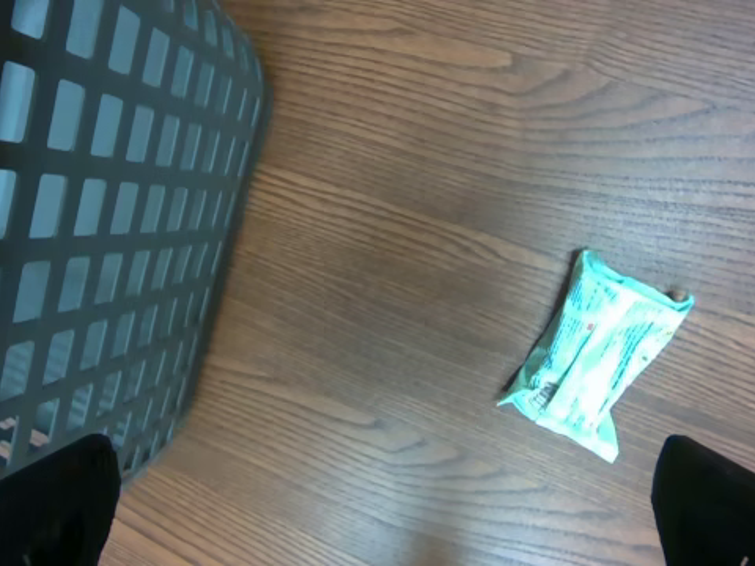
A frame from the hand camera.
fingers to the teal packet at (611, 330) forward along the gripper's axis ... 223 mm
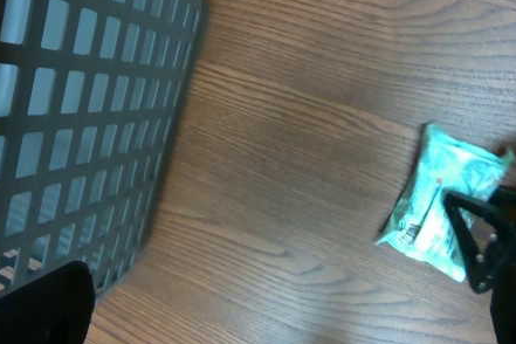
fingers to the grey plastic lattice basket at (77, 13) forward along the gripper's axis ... 147 mm
